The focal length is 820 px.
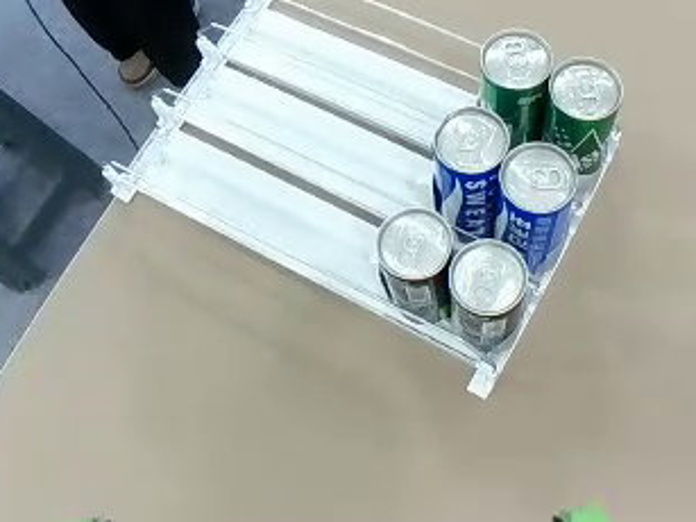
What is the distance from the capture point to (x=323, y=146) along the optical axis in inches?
27.88

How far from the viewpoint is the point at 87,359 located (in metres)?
0.675

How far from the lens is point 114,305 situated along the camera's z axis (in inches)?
27.11

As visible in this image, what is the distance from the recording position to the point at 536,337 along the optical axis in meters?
0.632

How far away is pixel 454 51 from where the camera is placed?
2.379 ft

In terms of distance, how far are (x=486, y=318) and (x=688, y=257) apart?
0.743 ft

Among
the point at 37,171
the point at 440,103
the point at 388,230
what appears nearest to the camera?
the point at 388,230

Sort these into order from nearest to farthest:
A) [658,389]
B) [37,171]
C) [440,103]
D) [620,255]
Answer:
1. [658,389]
2. [620,255]
3. [440,103]
4. [37,171]

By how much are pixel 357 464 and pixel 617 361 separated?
0.719ft

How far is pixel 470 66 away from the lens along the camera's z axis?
2.353 feet

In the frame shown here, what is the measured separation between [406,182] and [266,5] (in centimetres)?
23.9

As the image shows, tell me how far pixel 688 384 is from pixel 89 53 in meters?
1.701

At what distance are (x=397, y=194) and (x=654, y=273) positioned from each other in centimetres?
22.3

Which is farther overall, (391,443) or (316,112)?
(316,112)

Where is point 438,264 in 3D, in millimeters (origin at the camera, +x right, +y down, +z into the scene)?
(59, 2, 532)

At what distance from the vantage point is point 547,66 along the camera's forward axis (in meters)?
0.554

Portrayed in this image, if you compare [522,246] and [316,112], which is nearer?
[522,246]

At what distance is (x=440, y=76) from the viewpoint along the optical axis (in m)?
0.718

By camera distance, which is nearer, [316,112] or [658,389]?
[658,389]

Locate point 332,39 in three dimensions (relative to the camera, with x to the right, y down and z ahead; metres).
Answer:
(-0.014, -0.207, 0.746)

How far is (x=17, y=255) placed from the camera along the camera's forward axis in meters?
1.619

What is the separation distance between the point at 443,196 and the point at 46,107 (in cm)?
154.9

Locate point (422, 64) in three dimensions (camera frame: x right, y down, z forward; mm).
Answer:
(68, -178, 724)
